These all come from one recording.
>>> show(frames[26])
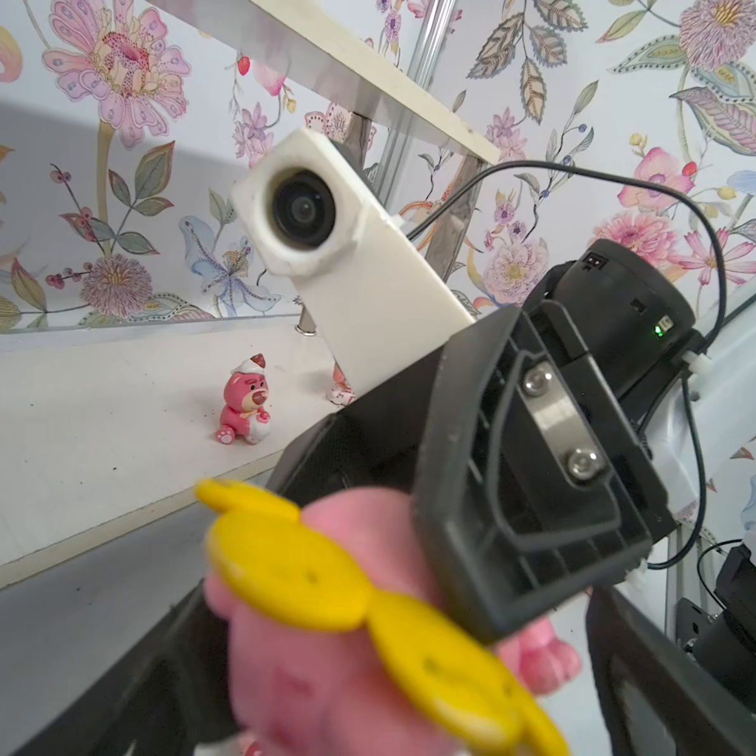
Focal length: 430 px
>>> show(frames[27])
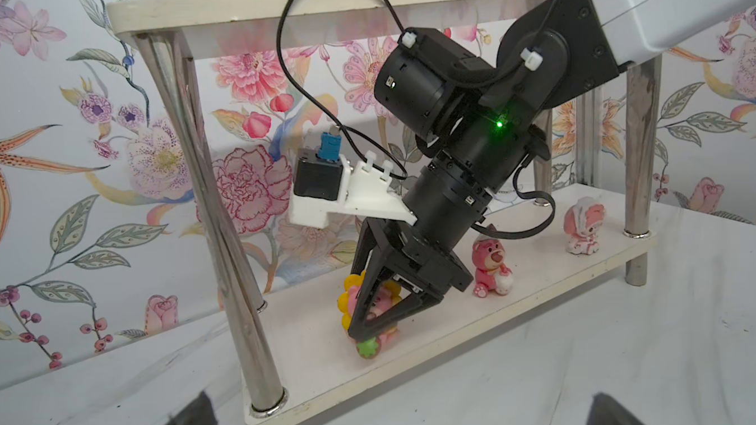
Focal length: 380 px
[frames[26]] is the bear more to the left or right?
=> Left
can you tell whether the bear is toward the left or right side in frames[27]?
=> Right
